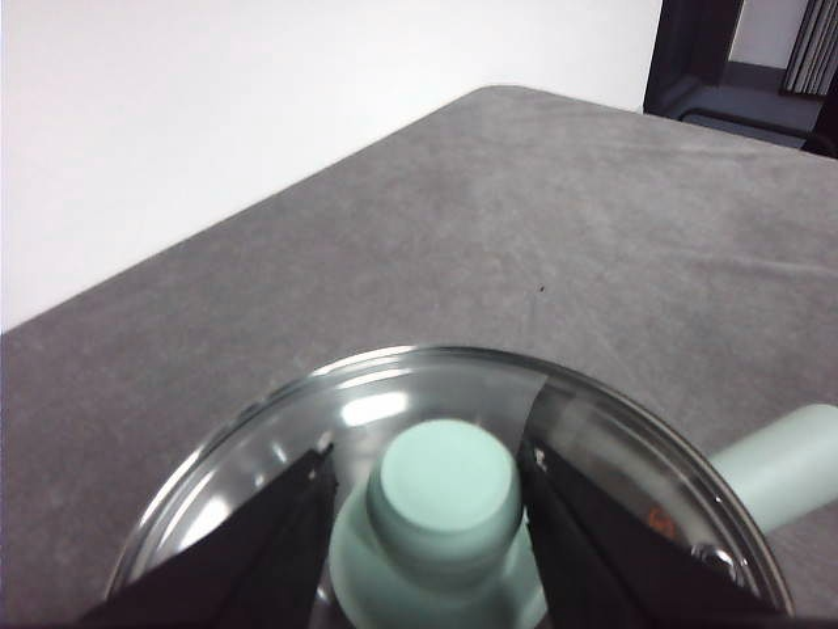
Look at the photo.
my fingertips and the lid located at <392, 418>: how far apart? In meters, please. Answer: 0.075 m
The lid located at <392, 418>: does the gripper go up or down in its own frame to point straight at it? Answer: down
